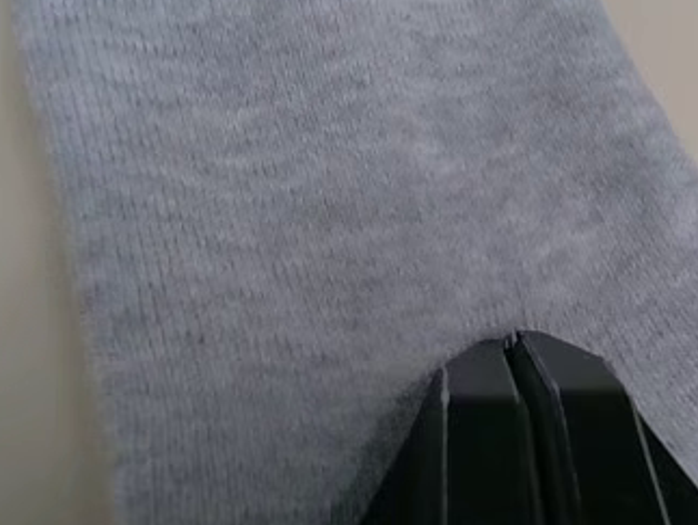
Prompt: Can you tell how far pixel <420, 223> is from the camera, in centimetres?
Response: About 10.1 centimetres from the camera.

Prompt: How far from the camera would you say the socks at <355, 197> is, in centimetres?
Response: The socks at <355, 197> sits about 10.1 centimetres away.

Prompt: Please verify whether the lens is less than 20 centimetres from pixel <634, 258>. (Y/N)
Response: Y

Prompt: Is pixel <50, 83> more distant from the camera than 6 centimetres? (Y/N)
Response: Y

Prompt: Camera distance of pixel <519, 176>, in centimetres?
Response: 10.6 centimetres from the camera.

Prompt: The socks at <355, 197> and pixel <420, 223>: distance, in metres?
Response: Just about 0.008 metres.

